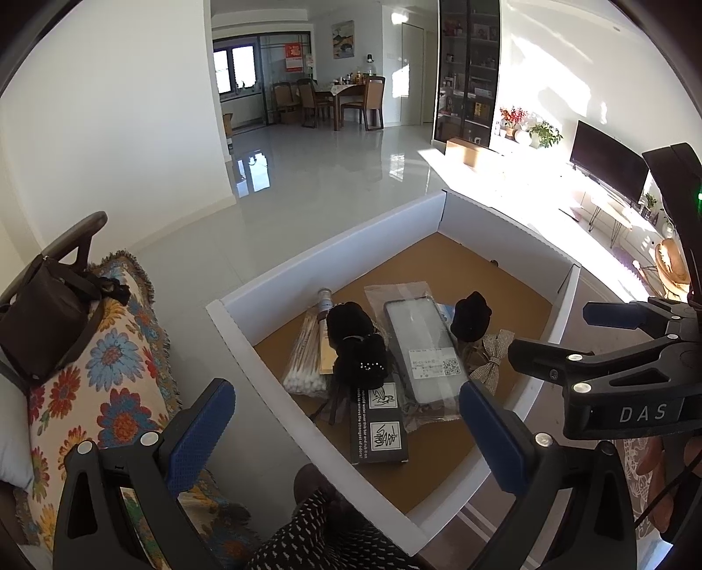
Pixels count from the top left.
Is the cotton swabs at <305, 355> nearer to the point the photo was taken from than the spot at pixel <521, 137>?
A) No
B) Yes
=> B
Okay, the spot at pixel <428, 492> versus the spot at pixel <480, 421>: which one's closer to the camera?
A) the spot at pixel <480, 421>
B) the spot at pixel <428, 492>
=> A
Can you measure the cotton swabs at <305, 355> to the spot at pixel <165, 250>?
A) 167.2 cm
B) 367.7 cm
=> A
